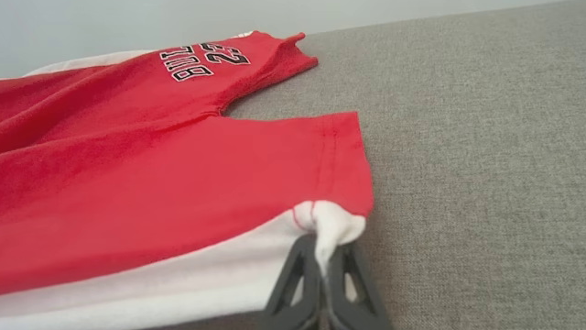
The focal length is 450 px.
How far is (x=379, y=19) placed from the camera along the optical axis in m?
0.547

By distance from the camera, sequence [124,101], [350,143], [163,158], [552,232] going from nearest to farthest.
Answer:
[552,232], [350,143], [163,158], [124,101]

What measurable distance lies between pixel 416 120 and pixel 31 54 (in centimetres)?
63.9

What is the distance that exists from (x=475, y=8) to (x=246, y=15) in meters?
0.267

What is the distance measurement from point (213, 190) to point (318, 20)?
15.83 inches

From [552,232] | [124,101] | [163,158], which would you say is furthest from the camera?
[124,101]

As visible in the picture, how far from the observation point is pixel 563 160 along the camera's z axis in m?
0.189

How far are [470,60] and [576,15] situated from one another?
92 millimetres

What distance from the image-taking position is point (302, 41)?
0.377m

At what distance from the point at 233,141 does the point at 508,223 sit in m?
0.146

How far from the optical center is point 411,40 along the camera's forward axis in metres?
0.325

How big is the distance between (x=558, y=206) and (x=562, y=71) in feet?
0.361

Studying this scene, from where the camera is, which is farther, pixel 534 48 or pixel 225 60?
pixel 225 60

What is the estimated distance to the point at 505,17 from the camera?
32.1 centimetres

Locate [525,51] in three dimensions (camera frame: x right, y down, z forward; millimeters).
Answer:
(142, -69, 274)

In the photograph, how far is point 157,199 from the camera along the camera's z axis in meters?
0.218

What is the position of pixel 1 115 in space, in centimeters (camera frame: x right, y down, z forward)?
(-19.8, -3.3, 33.5)

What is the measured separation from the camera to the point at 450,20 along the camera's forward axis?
13.43 inches

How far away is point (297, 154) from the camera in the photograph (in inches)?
8.95

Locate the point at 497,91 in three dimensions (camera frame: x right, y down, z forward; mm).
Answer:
(113, -41, 246)

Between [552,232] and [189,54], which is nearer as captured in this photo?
[552,232]

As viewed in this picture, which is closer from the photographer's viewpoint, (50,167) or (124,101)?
(50,167)

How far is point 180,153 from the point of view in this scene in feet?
0.830
